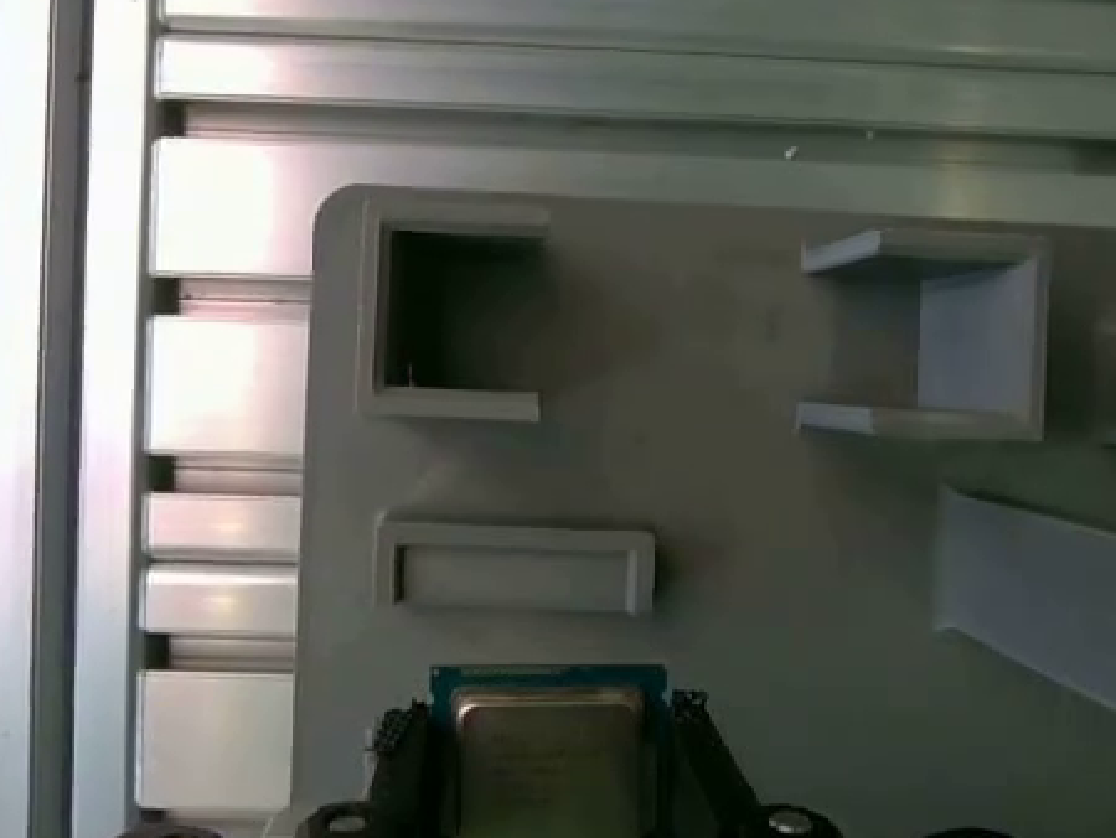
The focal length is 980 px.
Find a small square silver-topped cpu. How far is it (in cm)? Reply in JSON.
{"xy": [549, 757], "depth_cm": 14.4}
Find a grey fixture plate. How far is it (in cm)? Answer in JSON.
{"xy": [670, 330], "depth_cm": 21.5}
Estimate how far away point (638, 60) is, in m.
0.22
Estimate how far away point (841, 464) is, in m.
0.22
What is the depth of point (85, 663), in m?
0.22
